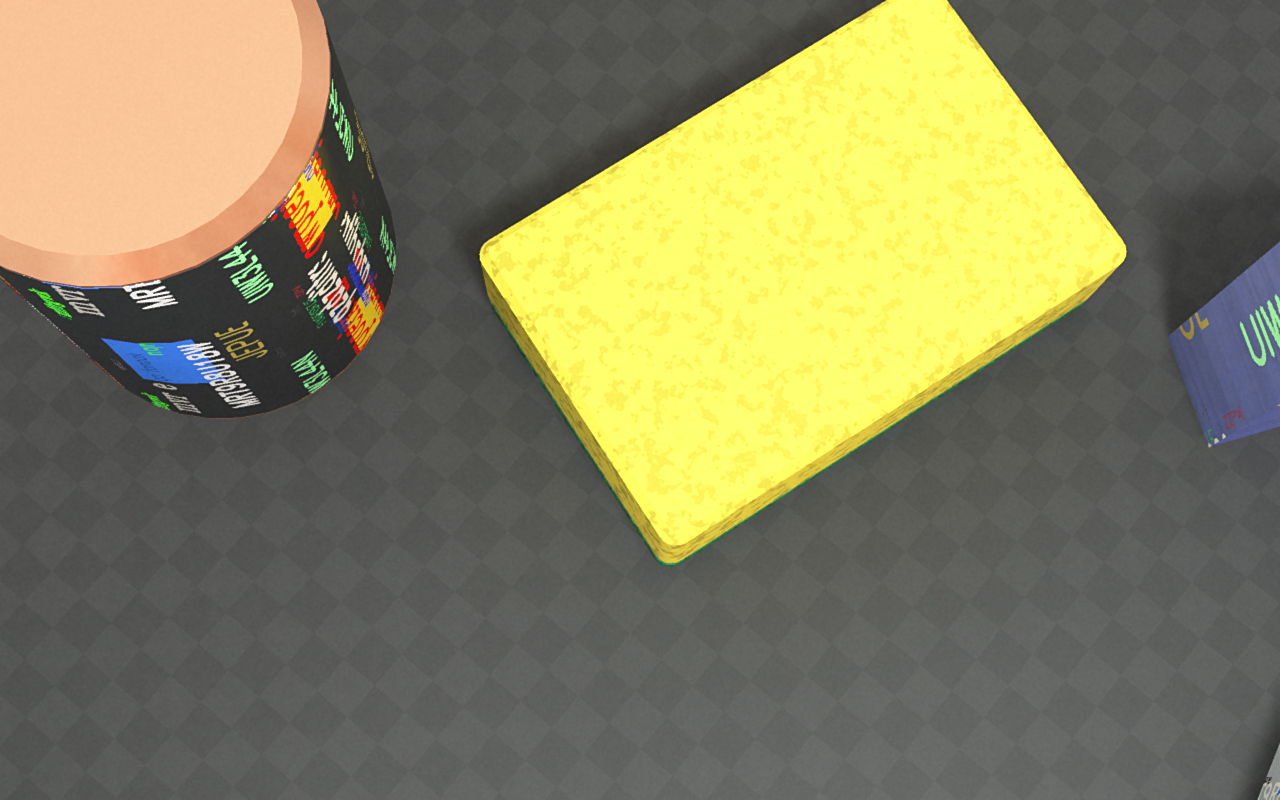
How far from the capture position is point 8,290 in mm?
408

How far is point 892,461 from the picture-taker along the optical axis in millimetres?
403

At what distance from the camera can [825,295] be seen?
373 mm

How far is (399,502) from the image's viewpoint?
15.71 inches

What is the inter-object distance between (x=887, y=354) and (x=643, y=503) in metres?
0.058

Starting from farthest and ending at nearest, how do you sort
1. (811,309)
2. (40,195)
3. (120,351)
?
(811,309) > (120,351) > (40,195)

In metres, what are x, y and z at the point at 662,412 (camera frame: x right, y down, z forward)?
(0.005, 0.003, 0.367)

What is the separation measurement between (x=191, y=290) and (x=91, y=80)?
3.8cm

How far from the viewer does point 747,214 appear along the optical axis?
37.7 centimetres

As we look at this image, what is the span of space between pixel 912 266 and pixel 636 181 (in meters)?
0.060

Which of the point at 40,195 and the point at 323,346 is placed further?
the point at 323,346

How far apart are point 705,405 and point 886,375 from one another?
0.037 metres

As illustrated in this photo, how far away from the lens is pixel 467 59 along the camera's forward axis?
1.386 feet

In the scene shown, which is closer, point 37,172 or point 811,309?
point 37,172

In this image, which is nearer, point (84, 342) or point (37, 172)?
point (37, 172)

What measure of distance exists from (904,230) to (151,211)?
6.15 inches

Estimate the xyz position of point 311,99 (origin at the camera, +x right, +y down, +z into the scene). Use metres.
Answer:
(-0.055, -0.050, 0.304)

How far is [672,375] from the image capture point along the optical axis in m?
0.369

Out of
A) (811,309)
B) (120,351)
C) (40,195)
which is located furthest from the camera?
(811,309)

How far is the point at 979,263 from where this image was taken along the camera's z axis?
37.6cm

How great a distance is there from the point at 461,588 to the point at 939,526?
10.5 cm

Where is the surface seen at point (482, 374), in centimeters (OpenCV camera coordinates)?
(-3.5, -0.6, 40.6)

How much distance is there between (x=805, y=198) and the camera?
14.88 inches
